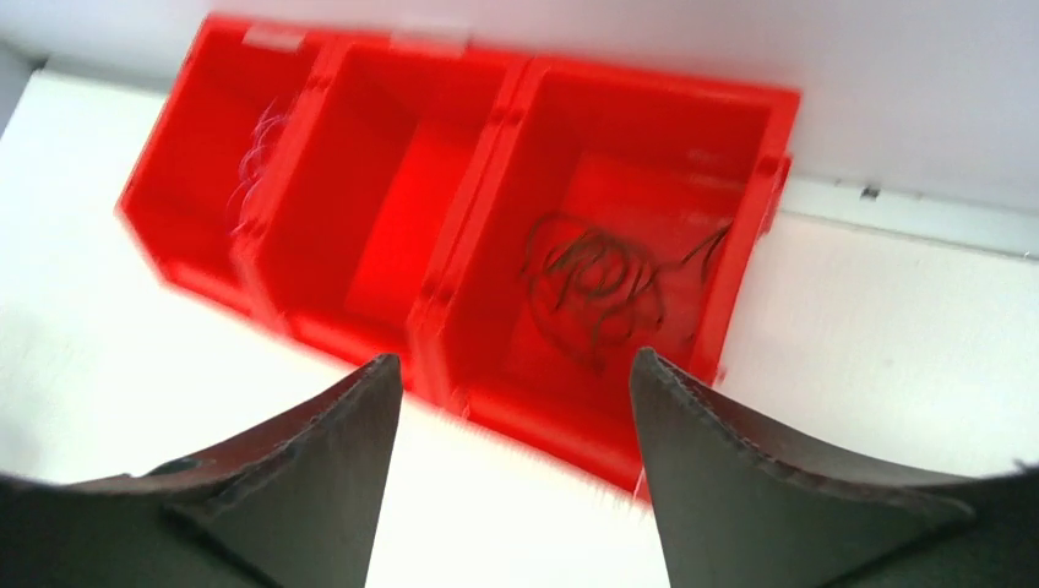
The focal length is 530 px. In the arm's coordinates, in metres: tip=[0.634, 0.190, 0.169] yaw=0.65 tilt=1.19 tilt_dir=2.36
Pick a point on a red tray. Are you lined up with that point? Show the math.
Red tray: at (495, 217)
Going straight down, the gripper lands at: (606, 402)
Offset right in the image ~ -0.034 m
Offset up in the image ~ 0.079 m
Image right, in the arm's axes = (cos(yaw), sin(yaw)) = (cos(0.65), sin(0.65)) = (0.796, 0.605)
Image up, in the arm's axes = (-sin(yaw), cos(yaw)) = (-0.605, 0.796)
Move = offset right * image right + offset up * image up = -0.034 * (0.796, 0.605) + 0.079 * (-0.605, 0.796) = (-0.075, 0.042) m
Target = tip + move = (0.634, 0.190) + (-0.075, 0.042) = (0.559, 0.232) m
Distance to move = sqrt((-0.075)**2 + 0.042**2) = 0.086 m
Lined up (within 0.02 m)? 0.086 >= 0.02, so no
